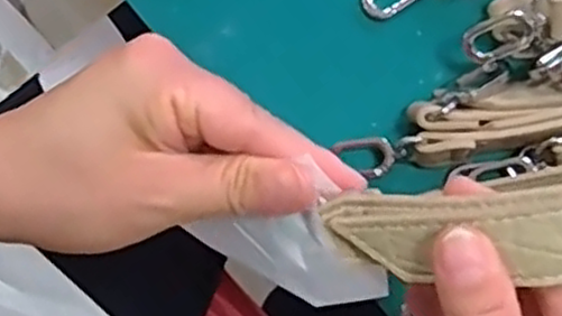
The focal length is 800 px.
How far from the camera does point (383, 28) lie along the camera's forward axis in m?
0.346

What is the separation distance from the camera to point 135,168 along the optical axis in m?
0.247

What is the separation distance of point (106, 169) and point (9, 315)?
22.0cm

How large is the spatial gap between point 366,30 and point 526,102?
75 millimetres

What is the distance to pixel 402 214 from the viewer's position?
238 mm

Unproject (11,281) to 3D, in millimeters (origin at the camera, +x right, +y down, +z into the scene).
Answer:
(-149, 68, 456)

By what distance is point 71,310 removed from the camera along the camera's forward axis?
1.477 ft

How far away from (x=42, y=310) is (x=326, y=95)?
205 mm

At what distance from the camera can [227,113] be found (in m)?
0.251

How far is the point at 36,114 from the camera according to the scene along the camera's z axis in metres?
0.254

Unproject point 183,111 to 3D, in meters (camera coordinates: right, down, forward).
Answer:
(-0.030, -0.015, 0.248)

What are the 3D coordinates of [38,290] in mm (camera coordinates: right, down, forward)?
(-134, 73, 455)

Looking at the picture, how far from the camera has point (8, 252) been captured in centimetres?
46.6

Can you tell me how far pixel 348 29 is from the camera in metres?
0.347

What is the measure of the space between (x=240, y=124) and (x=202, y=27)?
113mm

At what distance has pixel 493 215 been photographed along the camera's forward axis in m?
0.223
